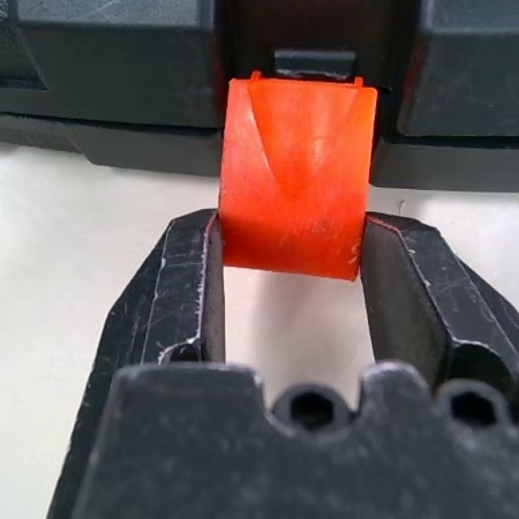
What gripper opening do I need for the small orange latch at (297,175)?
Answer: 0.027 m wide.
